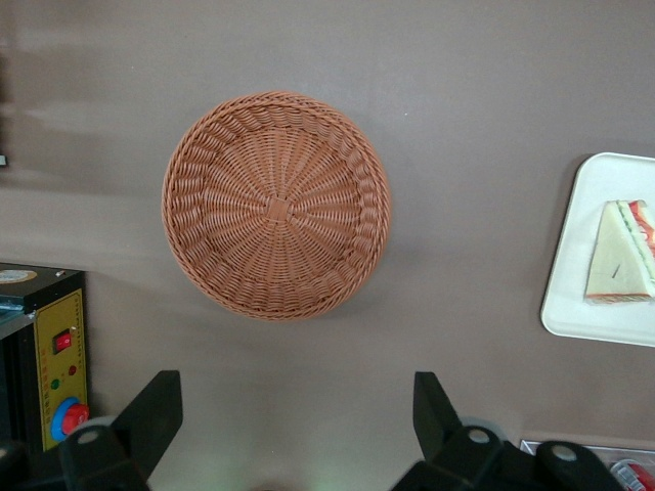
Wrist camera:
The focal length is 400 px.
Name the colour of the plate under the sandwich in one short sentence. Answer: The plate is white.
what depth is the tray at pixel (583, 297) at
Measure in centimeters. Answer: Approx. 57.5 cm
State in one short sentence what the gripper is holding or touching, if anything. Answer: The gripper isn't holding anything.
Is the spot at (618, 149) nearer to the camera than the spot at (431, 415), or the other way round? Answer: The spot at (431, 415)
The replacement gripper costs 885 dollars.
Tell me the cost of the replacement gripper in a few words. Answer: 885 dollars
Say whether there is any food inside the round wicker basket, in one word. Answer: No
Say the depth of the spot at (528, 123). Measure in centimeters. Answer: Approx. 52.4 cm
